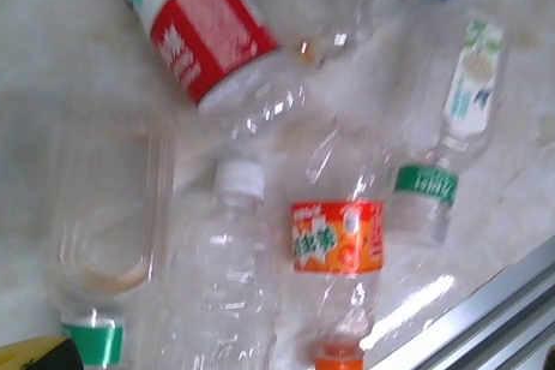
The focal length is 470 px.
- To switch this shot from landscape to portrait, suppose you rotate it a quarter turn to the right, clockwise. Would the red-labelled bottle at (200, 24) then sit above or below the green-labelled bottle at (450, 126)?
- above
- To bring the green-labelled bottle at (450, 126) into the middle of the view after focusing on the red-labelled bottle at (200, 24), should I tell the operator to pan left or right?
- right
